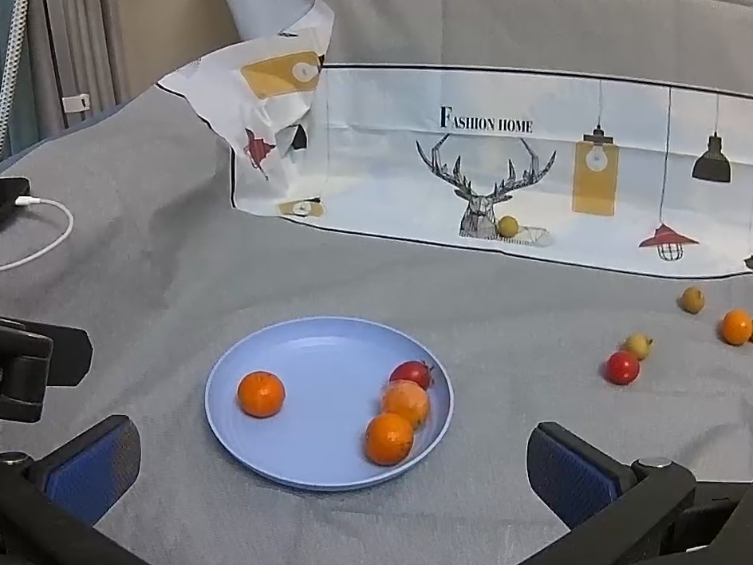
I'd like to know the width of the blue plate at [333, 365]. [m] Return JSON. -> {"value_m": 0.194}
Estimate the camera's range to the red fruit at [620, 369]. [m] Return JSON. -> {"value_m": 0.483}
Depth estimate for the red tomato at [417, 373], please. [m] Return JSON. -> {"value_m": 0.479}
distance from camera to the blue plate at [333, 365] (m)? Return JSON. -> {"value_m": 0.519}
